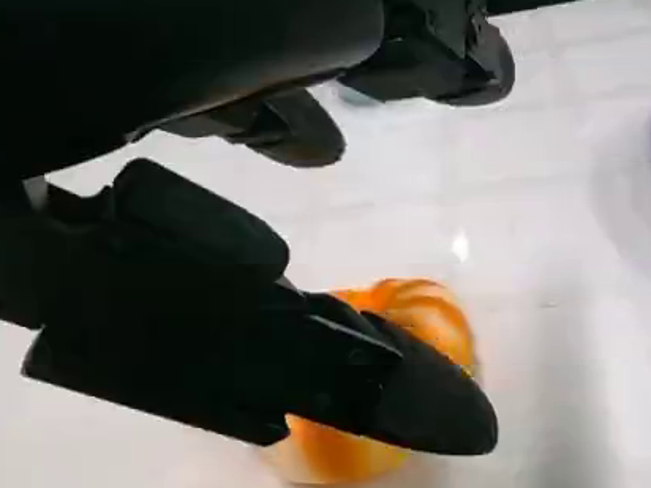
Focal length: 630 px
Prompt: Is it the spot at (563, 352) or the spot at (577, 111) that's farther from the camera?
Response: spot at (577, 111)

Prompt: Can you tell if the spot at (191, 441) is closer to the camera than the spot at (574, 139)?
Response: yep

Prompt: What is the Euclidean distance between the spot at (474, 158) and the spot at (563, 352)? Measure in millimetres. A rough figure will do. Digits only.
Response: 164

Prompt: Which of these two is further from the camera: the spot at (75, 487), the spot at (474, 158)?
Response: spot at (474, 158)

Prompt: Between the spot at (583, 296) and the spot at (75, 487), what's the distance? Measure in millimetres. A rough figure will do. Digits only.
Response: 248

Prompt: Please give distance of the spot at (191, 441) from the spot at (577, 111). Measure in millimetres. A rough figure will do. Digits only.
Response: 312

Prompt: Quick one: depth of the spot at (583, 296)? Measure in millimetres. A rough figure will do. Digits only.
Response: 288

